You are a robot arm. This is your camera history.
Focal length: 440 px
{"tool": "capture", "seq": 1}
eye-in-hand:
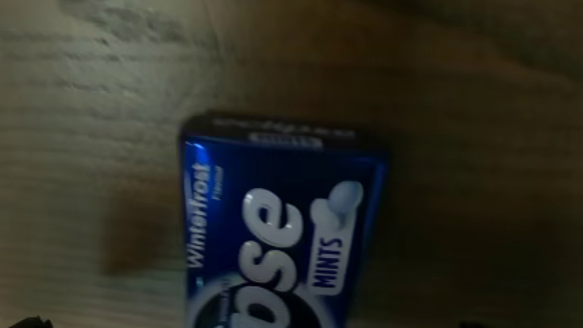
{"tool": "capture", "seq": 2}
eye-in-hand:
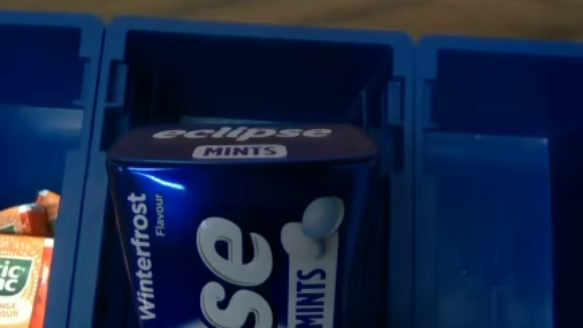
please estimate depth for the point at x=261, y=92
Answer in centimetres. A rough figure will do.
about 18 cm
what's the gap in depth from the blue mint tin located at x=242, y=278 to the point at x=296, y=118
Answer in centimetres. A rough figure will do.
about 15 cm
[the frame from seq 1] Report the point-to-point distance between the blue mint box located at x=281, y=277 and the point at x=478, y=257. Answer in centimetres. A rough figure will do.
about 5 cm
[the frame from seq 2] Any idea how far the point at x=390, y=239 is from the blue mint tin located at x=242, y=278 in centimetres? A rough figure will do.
about 8 cm
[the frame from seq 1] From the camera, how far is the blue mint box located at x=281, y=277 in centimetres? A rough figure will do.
about 8 cm
